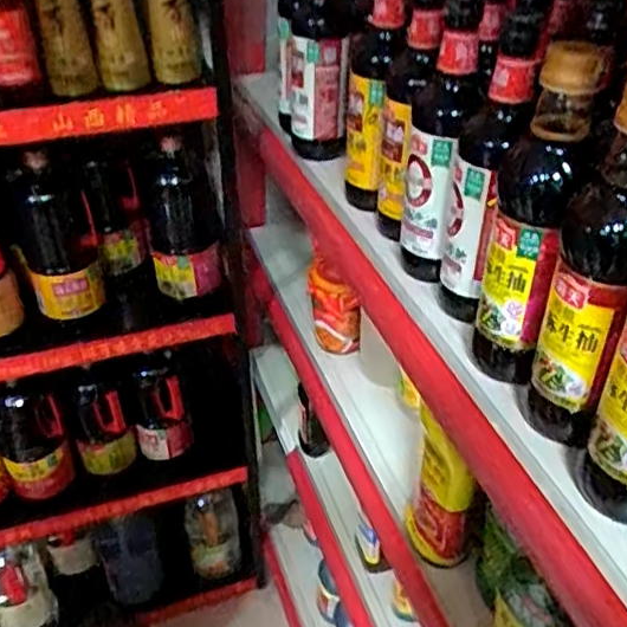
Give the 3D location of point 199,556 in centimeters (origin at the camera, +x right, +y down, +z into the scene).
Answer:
(-25.3, 54.0, 160.9)

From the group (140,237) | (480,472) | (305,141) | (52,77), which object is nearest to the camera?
(480,472)

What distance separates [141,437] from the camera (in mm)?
1344

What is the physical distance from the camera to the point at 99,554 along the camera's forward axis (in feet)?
5.188

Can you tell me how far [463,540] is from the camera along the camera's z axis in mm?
780

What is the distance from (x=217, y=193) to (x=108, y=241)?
0.680ft

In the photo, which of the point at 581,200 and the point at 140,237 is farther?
the point at 140,237

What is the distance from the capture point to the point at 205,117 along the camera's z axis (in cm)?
102.3

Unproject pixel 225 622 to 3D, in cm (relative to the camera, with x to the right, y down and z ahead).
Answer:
(-20.1, 70.6, 165.5)

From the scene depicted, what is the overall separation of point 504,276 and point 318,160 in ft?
1.522

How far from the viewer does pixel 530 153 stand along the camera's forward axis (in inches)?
20.08

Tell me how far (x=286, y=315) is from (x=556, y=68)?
2.848 ft

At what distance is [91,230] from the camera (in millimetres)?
1288

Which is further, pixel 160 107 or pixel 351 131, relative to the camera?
pixel 160 107

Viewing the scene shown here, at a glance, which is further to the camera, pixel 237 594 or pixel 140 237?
pixel 237 594

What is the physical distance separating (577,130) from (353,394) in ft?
2.301

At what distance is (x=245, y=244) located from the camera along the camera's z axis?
1.332 meters

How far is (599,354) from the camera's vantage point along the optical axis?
1.609 ft

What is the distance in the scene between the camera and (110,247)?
1232mm

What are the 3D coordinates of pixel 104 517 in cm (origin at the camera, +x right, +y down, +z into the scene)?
(-40.1, 39.2, 139.7)

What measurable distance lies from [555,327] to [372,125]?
364mm

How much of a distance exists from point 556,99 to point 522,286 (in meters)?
0.141

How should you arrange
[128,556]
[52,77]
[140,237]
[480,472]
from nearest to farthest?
[480,472], [52,77], [140,237], [128,556]
